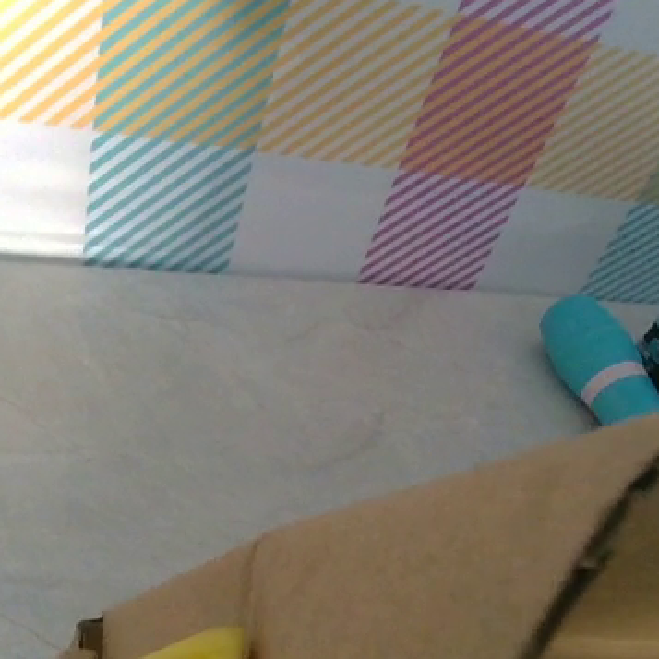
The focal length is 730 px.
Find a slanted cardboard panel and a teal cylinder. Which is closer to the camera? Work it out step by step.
Slanted cardboard panel: pixel (421, 621), depth: about 6.2 cm
Teal cylinder: pixel (600, 366), depth: about 41.1 cm
Compare the depths: 6.2 < 41.1
Closer to the camera: slanted cardboard panel
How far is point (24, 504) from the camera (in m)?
0.30
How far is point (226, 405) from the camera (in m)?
0.36
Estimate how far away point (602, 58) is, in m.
0.40
